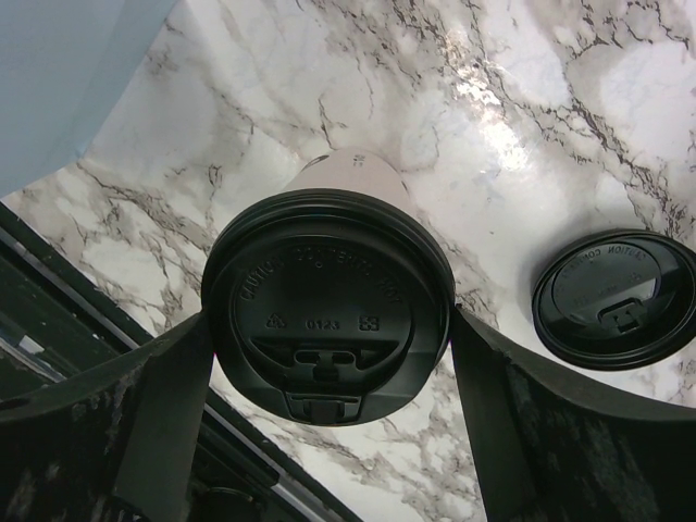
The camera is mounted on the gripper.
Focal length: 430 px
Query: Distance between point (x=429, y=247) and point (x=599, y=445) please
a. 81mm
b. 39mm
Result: a
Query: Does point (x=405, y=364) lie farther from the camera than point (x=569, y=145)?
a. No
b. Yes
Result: a
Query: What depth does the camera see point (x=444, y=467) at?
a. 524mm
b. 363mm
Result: b
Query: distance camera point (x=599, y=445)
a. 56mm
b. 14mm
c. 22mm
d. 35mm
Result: a
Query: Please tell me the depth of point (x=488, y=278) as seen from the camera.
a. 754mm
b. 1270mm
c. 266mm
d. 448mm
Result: c
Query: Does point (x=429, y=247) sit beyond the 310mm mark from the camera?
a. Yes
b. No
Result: b
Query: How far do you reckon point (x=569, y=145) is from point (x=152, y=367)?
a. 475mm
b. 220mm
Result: b
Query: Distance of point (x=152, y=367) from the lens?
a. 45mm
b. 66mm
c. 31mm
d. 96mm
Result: d
